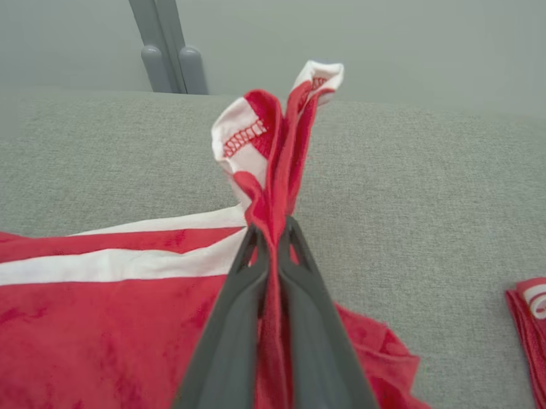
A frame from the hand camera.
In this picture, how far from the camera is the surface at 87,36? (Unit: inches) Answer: Approximately 20.8 in.
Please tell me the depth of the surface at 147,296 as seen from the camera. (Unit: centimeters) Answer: Approximately 16.6 cm.
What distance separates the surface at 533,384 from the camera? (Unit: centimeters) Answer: Maybe 17.4 cm.
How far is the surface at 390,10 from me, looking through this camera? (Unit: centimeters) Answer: It's roughly 48.0 cm from the lens.
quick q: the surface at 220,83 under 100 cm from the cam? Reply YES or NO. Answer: YES
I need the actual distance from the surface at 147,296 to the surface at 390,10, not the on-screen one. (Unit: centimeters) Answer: About 53.5 cm.
